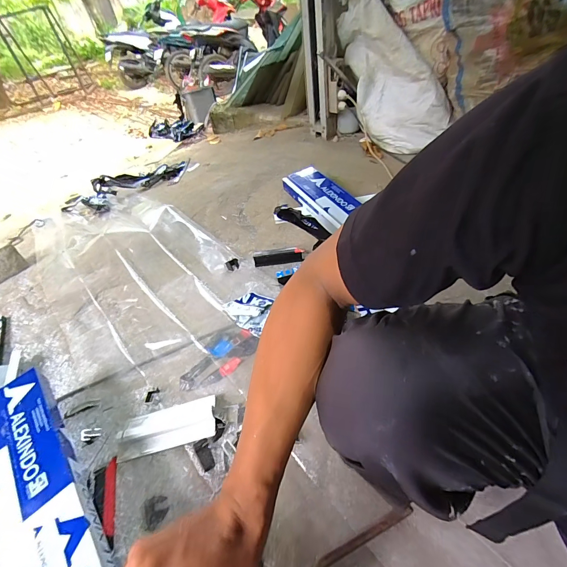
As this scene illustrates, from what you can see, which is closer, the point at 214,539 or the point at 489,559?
the point at 214,539

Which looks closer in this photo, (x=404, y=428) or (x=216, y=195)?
(x=404, y=428)

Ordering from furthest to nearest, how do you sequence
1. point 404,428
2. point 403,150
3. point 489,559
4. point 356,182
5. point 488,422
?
1. point 403,150
2. point 356,182
3. point 489,559
4. point 488,422
5. point 404,428

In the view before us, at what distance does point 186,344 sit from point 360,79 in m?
1.291

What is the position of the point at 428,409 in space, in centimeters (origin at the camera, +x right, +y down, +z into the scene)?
(10.2, 8.7, 23.9)

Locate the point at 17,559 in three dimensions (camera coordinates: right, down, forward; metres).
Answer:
(-0.333, 0.341, 0.431)

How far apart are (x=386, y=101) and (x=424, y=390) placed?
4.531ft

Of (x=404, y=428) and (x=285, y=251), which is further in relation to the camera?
(x=285, y=251)

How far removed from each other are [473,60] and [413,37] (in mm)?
261

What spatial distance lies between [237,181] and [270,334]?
1104 millimetres

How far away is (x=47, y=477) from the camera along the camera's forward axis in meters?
0.491

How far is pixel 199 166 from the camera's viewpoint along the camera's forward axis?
167.5cm

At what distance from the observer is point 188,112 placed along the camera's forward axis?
2.491 m

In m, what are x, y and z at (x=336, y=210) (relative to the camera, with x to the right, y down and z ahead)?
(0.161, -0.227, 0.973)

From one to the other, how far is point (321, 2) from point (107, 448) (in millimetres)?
1456

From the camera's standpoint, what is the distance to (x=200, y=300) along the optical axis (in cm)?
85.0

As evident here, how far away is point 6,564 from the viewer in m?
0.429

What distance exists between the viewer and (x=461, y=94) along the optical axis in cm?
111.5

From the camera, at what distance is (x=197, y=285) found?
89.8 cm

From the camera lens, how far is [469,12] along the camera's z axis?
96.8 cm

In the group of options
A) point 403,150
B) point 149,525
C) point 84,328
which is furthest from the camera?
point 403,150

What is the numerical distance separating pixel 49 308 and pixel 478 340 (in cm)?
101.6

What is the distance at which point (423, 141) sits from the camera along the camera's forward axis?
1.265m
